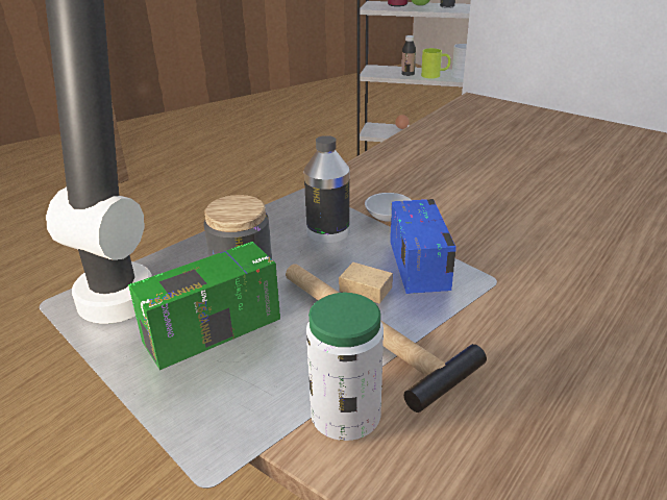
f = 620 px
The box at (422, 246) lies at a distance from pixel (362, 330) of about 27cm.
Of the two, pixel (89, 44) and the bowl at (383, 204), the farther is the bowl at (383, 204).
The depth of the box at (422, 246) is 81cm.
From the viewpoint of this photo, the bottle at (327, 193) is 92cm away.
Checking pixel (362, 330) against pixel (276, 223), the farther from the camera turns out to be pixel (276, 223).
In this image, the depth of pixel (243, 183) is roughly 273cm.
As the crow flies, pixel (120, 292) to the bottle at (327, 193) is 32cm.
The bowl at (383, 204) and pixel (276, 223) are 18cm apart.
